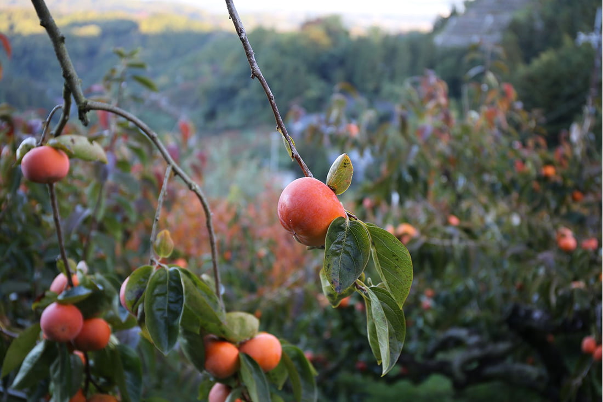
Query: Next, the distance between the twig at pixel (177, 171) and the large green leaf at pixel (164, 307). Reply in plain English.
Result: The 3D distance between the twig at pixel (177, 171) and the large green leaf at pixel (164, 307) comes to 16.9cm.
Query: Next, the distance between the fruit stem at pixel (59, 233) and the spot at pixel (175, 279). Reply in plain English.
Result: The 3D distance between the fruit stem at pixel (59, 233) and the spot at pixel (175, 279) comes to 16.3cm.
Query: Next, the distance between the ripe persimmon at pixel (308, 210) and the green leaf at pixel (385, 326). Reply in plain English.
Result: The 3D distance between the ripe persimmon at pixel (308, 210) and the green leaf at pixel (385, 326) comes to 13.5cm.
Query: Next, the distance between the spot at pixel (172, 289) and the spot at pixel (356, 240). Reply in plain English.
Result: The 3D distance between the spot at pixel (172, 289) and the spot at pixel (356, 240) comes to 26.9cm.
